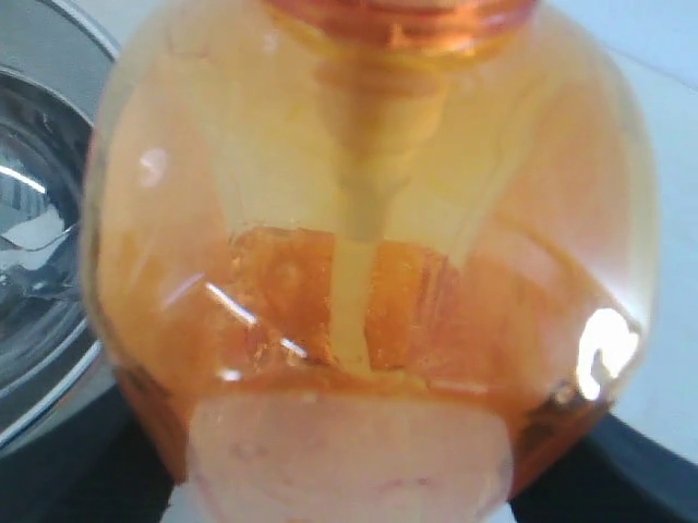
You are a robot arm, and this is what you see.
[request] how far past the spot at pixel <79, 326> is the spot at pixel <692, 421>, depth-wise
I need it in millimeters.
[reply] 135
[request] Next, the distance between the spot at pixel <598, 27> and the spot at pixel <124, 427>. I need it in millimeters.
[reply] 478
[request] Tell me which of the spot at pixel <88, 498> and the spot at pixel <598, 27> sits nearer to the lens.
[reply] spot at pixel <88, 498>
